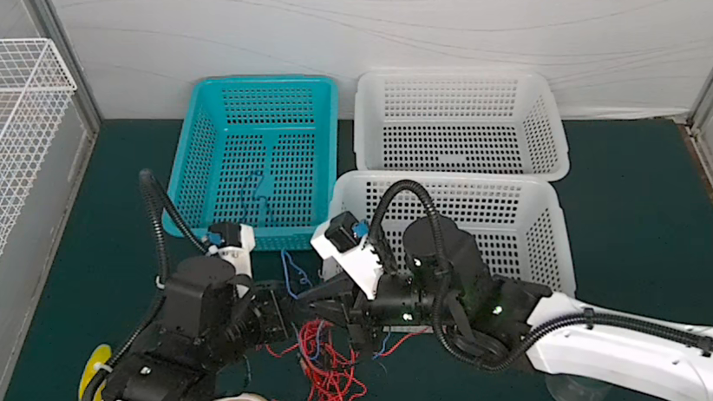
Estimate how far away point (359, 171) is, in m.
1.041
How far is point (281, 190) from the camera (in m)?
1.134
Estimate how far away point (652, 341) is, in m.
0.524
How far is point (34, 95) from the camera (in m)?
0.736
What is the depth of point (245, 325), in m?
0.694
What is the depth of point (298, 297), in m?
0.733
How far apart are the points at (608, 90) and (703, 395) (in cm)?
79.5
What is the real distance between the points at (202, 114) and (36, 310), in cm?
41.8
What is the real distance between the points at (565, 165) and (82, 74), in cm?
88.4
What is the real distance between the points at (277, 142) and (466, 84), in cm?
37.6
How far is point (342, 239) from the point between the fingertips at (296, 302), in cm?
13.2
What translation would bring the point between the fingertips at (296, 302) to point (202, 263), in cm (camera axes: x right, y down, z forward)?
-8.2, -5.9, -10.1
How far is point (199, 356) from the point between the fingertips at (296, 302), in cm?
15.5
